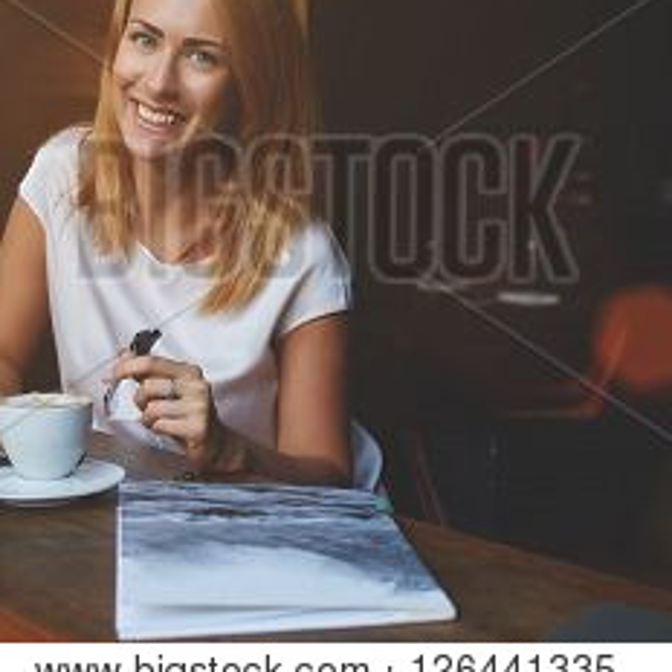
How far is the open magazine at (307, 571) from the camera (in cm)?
88.3
